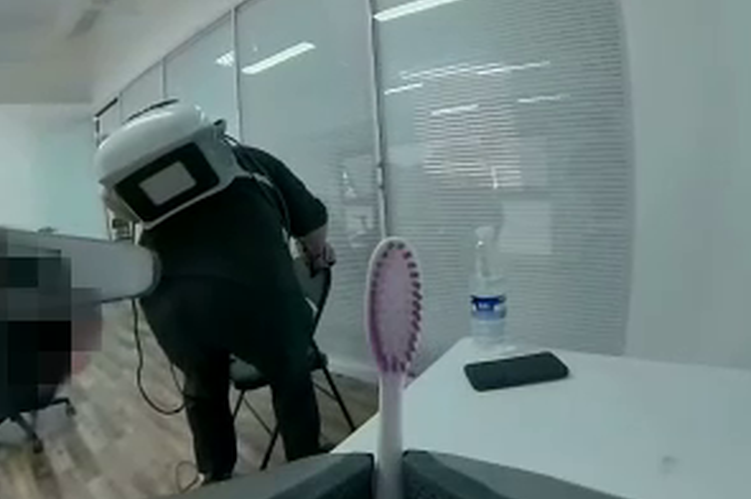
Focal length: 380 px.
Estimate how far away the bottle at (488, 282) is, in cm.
65.6
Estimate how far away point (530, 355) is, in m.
0.599
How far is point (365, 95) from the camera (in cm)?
176.4
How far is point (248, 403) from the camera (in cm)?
188.2
